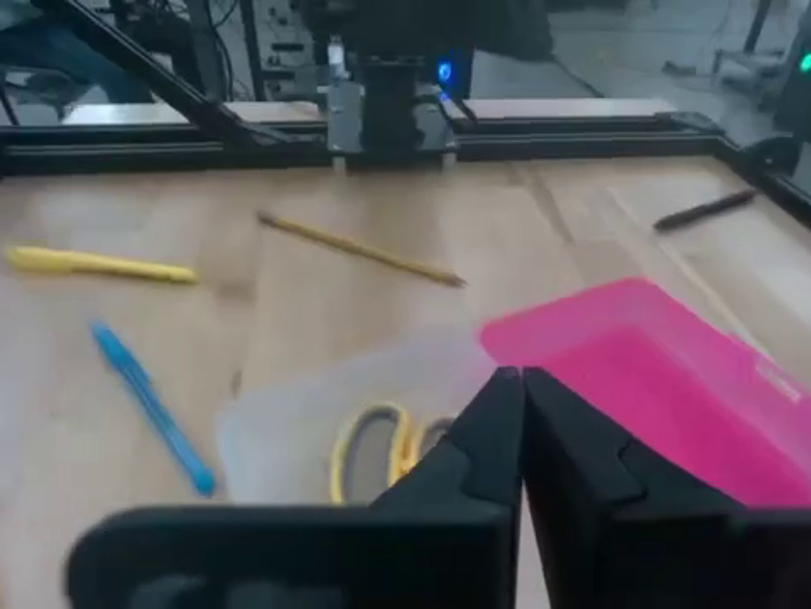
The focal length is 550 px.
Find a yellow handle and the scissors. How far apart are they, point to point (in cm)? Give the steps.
Yellow handle: at (31, 259), depth ≈ 38.0 cm
Scissors: at (411, 432), depth ≈ 27.9 cm
Offset across the image ≈ 29.3 cm
Depth offset = 38.0 − 27.9 = 10.1 cm
Total distance = √(offset across the image² + depth offset²) = √(29.3² + 10.1²) = 31.0 cm
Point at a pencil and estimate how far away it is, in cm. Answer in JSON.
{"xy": [440, 276], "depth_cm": 40.2}
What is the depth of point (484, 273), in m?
0.41
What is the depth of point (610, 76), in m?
3.62
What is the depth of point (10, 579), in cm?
22.0
